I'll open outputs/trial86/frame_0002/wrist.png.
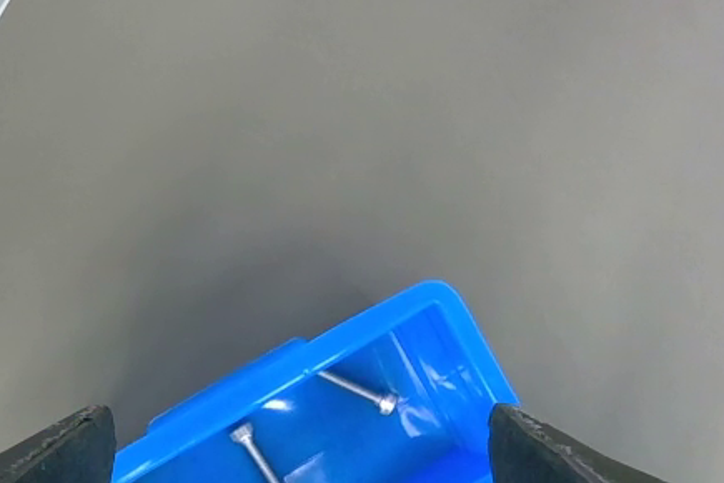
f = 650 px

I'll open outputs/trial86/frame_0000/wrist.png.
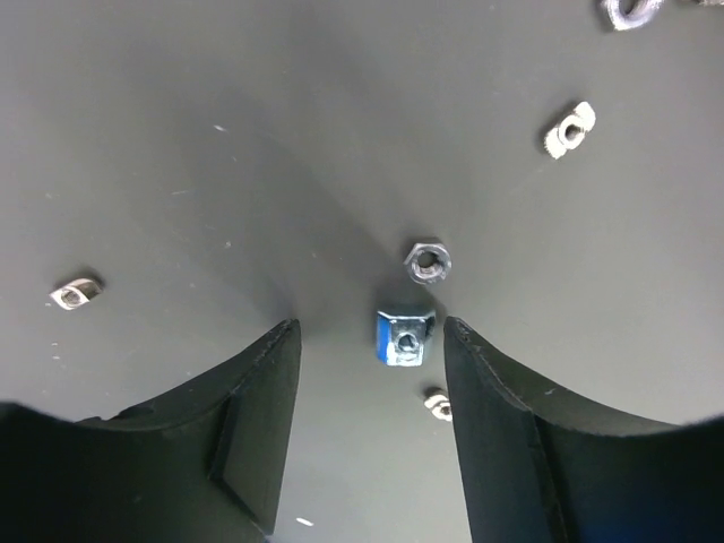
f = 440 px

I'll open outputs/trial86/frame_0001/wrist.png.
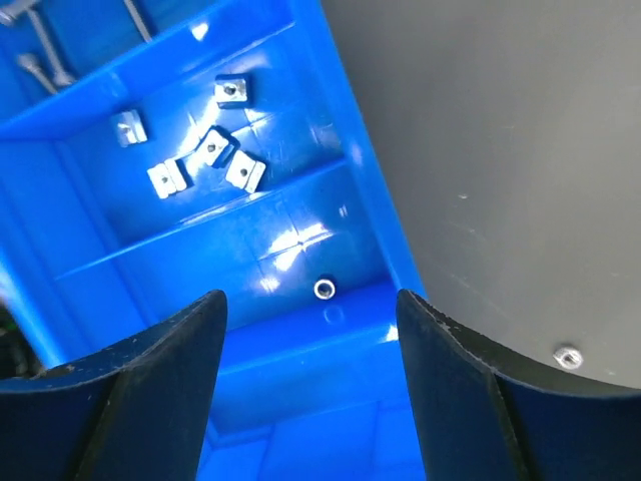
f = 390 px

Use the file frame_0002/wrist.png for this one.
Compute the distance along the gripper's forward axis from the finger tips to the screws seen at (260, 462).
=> 8.0 centimeters
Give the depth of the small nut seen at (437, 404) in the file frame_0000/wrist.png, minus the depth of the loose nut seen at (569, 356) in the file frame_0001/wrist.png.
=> -8.2 centimeters
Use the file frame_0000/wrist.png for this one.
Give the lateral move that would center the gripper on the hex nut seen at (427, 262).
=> 1.8 centimeters to the right
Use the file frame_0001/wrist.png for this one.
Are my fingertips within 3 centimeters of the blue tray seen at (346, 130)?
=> No
